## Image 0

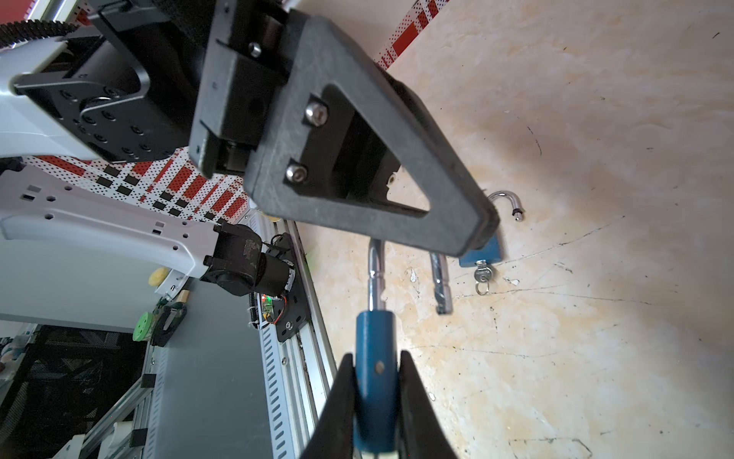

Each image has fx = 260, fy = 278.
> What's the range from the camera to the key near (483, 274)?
11.1 in
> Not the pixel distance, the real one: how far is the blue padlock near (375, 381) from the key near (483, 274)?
9.5 in
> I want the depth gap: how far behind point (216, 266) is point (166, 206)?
11.0 in
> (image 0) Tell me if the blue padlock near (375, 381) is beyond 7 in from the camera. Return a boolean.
false
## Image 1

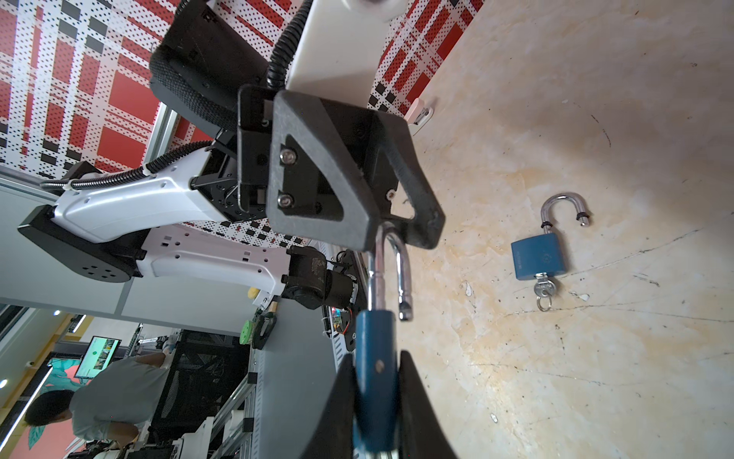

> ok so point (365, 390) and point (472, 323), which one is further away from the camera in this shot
point (472, 323)
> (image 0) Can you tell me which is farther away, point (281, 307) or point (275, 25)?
point (281, 307)
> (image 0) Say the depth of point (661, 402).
7.3 in
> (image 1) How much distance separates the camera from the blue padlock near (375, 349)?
3.1 in
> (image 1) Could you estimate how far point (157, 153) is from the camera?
22.3 in
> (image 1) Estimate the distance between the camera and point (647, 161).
9.3 in
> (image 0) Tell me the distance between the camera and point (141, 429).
21.9 in
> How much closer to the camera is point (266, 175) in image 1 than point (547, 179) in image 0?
5.8 in
